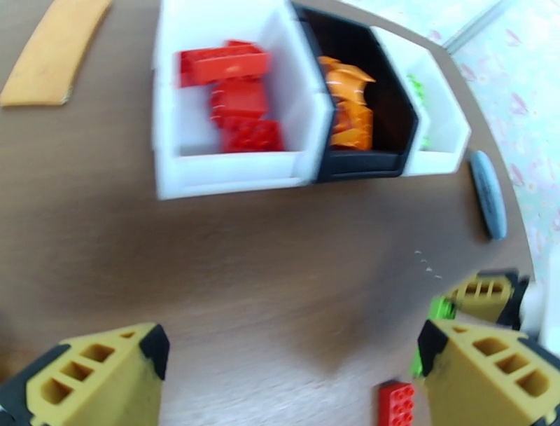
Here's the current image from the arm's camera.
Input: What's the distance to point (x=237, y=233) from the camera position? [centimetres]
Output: ~23 centimetres.
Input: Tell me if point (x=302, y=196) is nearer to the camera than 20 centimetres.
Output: Nope.
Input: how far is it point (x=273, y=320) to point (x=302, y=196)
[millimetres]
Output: ~114 millimetres.
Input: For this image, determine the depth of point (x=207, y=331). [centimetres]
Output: ~20 centimetres.
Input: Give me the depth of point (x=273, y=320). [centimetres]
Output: ~22 centimetres.
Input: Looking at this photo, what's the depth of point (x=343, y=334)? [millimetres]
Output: ~241 millimetres.
